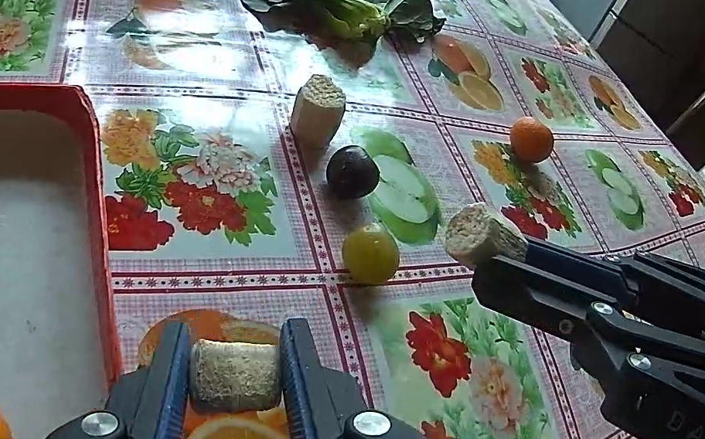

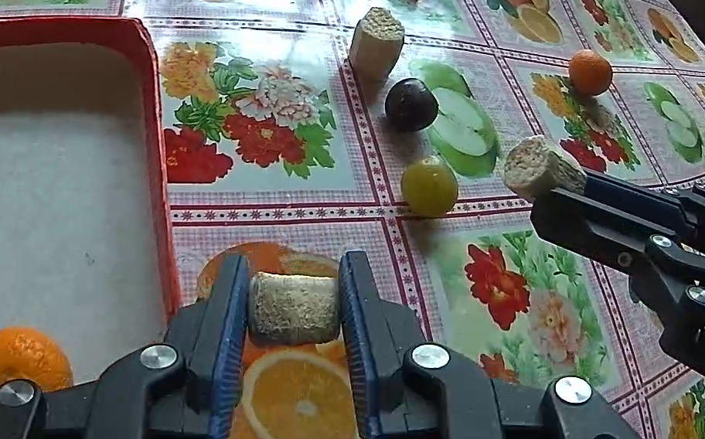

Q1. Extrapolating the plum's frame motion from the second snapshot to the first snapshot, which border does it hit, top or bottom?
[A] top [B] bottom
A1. [B]

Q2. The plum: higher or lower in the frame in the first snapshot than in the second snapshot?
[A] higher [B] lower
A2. [B]

